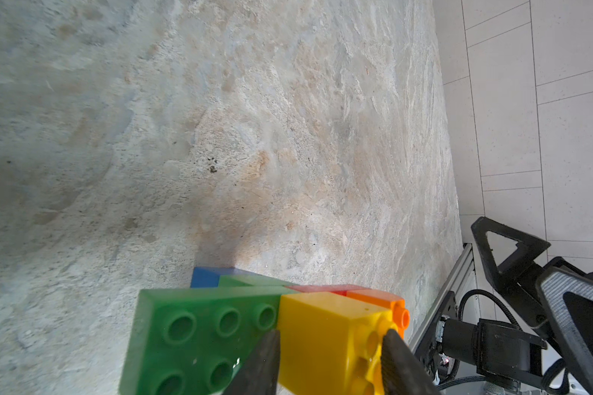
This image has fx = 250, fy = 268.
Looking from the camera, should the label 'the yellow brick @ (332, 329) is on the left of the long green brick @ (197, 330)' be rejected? Yes.
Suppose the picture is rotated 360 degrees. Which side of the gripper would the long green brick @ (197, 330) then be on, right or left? Left.
